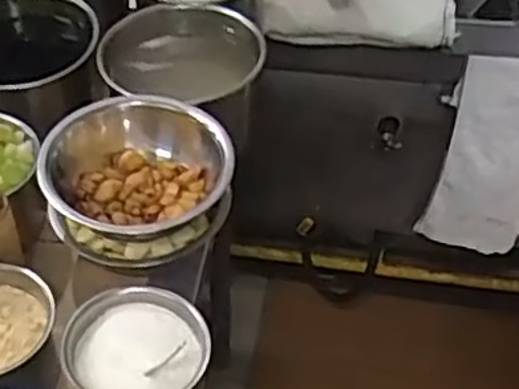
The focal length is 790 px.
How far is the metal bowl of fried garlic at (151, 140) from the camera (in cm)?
72.2
